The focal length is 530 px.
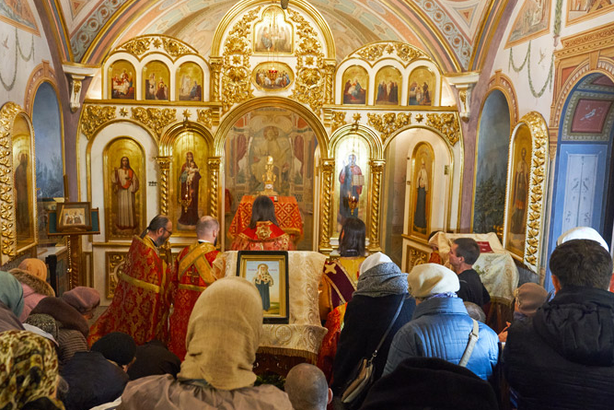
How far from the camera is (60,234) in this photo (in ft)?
22.1

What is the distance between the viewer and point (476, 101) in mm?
8710

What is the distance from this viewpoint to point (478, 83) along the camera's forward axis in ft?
28.4

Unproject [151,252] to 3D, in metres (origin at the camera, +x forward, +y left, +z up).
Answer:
(5.29, 1.58, -0.49)

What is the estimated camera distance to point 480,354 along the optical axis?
2599 millimetres

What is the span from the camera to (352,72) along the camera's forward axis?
359 inches

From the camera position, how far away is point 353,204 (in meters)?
9.36

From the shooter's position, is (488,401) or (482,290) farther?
(482,290)

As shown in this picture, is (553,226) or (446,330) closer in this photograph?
(446,330)

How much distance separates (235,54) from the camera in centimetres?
885

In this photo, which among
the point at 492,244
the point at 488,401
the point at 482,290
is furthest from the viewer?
the point at 492,244

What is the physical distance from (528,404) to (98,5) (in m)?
8.43

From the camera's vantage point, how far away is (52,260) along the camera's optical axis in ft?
23.3

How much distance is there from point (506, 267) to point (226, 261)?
4.05 m

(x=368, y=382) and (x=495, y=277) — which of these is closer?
(x=368, y=382)

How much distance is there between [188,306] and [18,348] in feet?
12.2

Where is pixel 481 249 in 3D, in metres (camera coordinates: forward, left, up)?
(7.20, -2.33, -0.59)

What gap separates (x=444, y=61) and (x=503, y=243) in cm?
314

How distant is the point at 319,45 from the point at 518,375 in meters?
7.71

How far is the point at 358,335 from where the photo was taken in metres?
3.23

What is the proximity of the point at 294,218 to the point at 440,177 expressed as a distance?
2.68 m

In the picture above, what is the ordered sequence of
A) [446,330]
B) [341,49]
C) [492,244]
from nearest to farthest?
1. [446,330]
2. [492,244]
3. [341,49]

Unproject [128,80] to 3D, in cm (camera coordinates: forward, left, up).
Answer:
(874, 300, 208)
